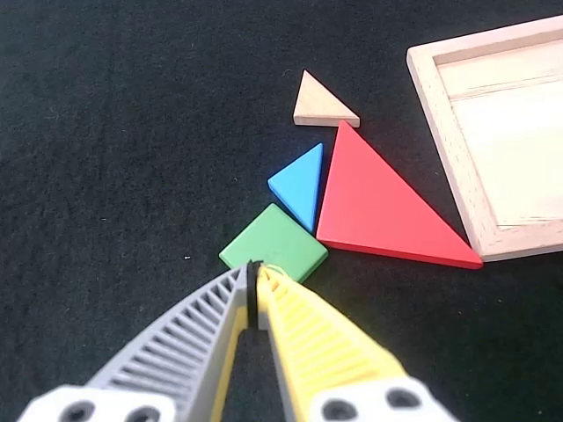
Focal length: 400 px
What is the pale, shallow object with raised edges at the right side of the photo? A wooden tray
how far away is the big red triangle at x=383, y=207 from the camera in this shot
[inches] Around 6.6 in
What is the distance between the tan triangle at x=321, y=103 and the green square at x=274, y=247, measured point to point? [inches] Around 3.2 in
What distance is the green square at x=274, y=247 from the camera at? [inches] Around 6.7 in
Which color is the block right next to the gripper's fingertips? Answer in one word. Green
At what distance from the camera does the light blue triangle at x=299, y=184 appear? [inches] Around 7.1 in
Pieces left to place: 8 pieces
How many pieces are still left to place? There are 8 pieces left to place.
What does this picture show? A gripper reaches toward a few colored geometric blocks on a black cloth, with a shallow wooden tray off to the right.
